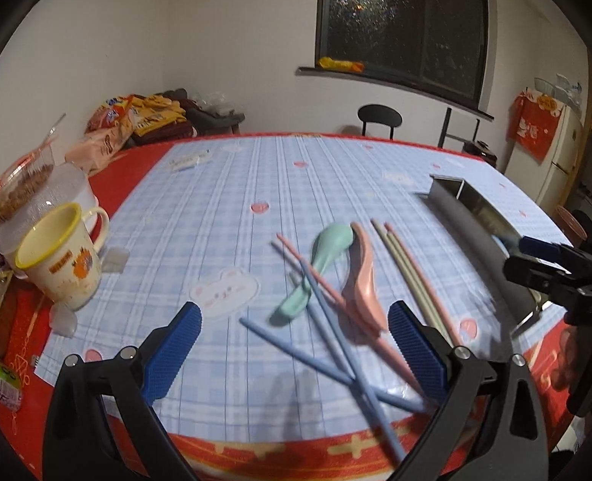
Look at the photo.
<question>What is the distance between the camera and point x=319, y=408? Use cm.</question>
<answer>13.2 centimetres</answer>
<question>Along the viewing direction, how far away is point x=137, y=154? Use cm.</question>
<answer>48.9 centimetres</answer>
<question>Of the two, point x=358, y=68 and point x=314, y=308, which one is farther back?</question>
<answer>Point x=358, y=68</answer>
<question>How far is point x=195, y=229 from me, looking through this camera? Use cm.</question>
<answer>27.1 centimetres</answer>
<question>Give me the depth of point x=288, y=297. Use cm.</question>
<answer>19.5 centimetres</answer>
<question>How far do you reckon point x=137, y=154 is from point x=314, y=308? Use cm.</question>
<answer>60.1 centimetres</answer>
